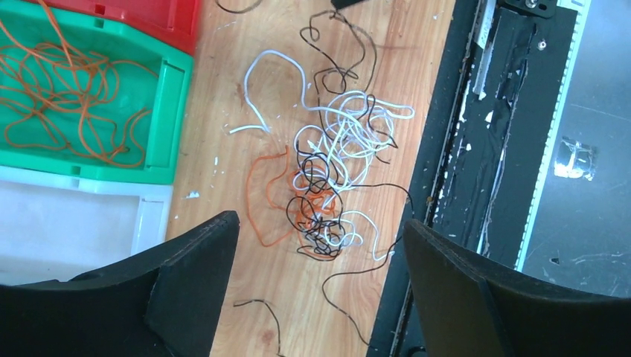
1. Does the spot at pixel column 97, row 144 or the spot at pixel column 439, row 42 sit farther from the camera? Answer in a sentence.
The spot at pixel column 439, row 42 is more distant.
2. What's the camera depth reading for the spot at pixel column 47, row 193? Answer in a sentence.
It's roughly 30.7 centimetres from the lens.
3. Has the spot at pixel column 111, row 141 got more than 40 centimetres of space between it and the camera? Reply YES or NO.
NO
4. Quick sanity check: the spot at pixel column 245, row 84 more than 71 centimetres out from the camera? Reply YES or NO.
NO
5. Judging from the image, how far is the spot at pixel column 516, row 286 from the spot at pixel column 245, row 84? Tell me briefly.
Estimated: 31.2 centimetres.
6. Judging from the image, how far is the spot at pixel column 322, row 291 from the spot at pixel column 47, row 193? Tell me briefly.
Roughly 29.2 centimetres.
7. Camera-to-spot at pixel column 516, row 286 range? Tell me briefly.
7.2 centimetres.
